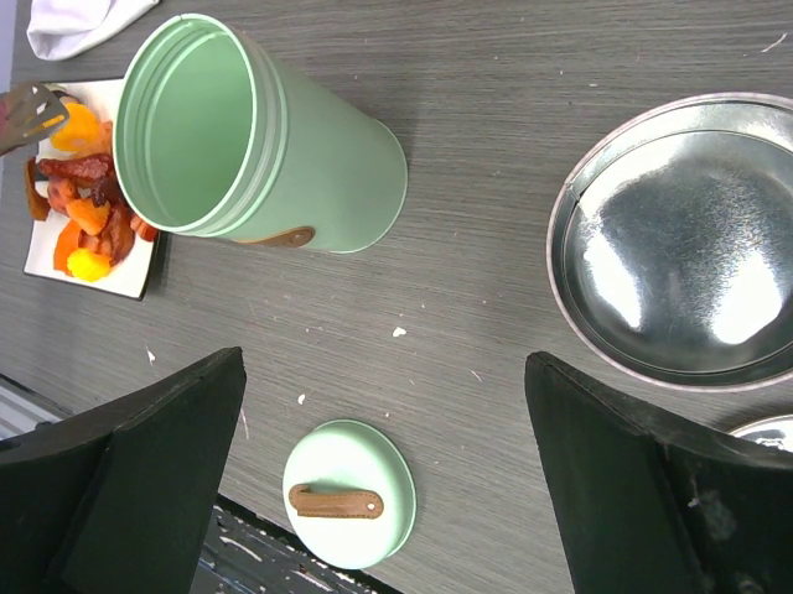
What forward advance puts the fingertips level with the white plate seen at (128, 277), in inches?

9.4 inches from the fingertips.

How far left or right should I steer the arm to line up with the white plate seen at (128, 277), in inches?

Just about 10.0 inches to the left.

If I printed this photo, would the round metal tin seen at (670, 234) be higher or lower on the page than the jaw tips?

The round metal tin seen at (670, 234) is higher in the photo.

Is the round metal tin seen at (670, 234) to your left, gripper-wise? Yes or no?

No.

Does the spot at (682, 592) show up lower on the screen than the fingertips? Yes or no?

Yes.

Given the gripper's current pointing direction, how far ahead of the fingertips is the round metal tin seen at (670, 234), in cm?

12.2 centimetres.

